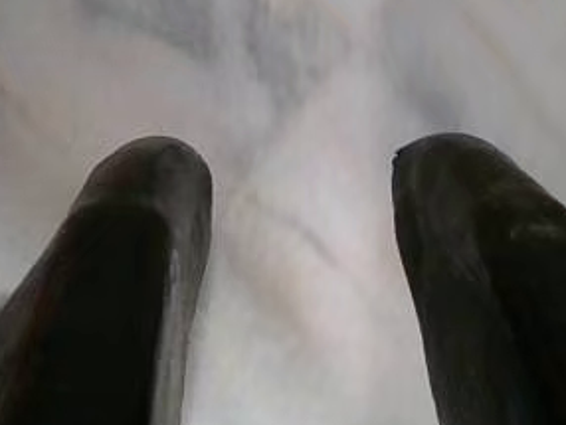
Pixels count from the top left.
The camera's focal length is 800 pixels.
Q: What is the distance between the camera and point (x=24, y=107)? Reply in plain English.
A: I'd estimate 629 mm.
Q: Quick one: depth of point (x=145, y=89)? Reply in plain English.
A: I'd say 644 mm.
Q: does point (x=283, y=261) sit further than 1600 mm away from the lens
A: no
